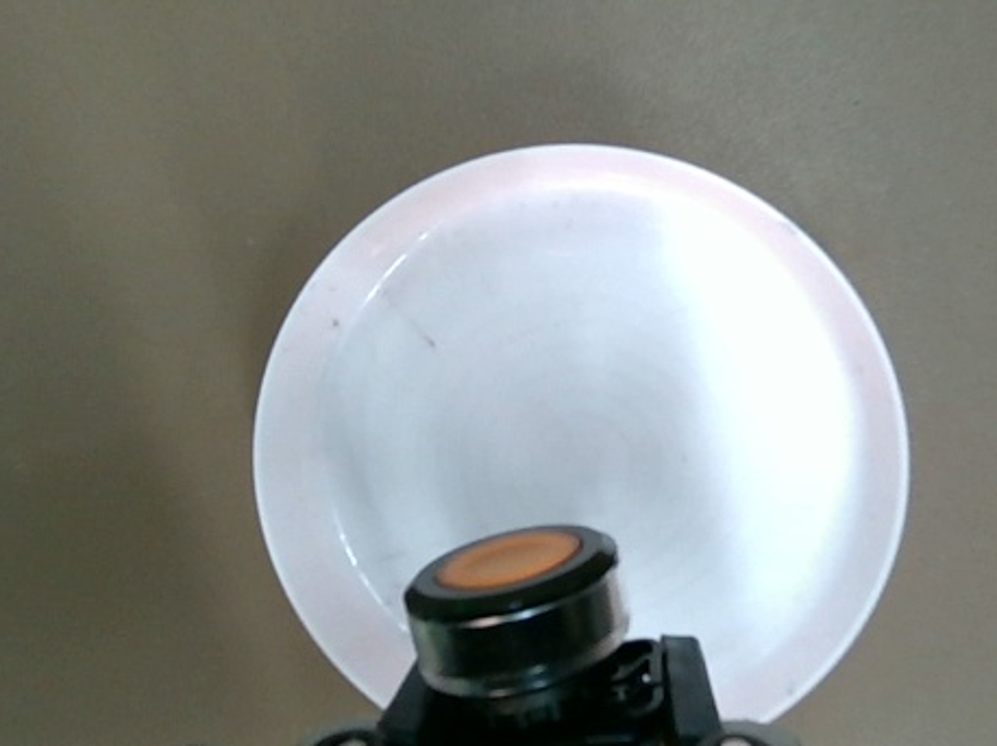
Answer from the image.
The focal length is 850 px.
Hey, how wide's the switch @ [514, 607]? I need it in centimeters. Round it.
approx. 3 centimeters
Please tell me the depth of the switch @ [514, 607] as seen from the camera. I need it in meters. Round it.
approx. 0.12 meters
